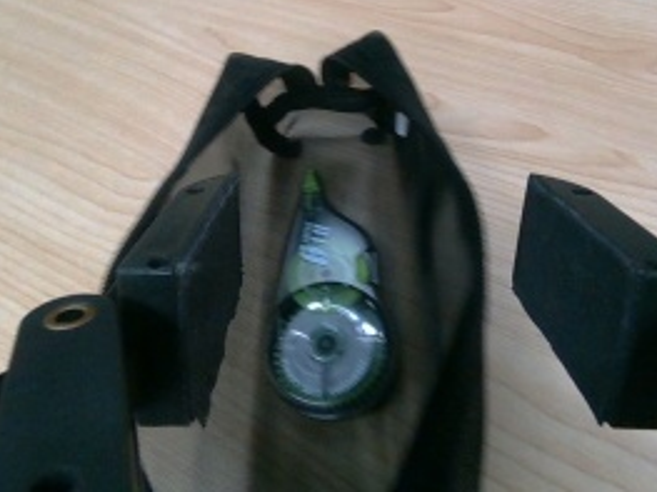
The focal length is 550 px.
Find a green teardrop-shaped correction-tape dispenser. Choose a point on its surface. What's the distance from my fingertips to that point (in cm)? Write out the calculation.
Where the fingertips would meet: pixel (369, 223), depth ≈ 11.2 cm
Green teardrop-shaped correction-tape dispenser: pixel (333, 345), depth ≈ 19.3 cm
Forward = object depth - fingertip depth = 19.3 - 11.2 = 8.1 cm
Right of the fingertips ≈ -0.6 cm
Down from the fingertips ≈ 4.8 cm
Distance = √(forward² + right² + down²) = √(8.1² + (-0.6)² + 4.8²) = 9.4 cm
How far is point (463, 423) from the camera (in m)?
0.187
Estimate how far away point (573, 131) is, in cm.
24.1
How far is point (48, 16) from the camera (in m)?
0.337
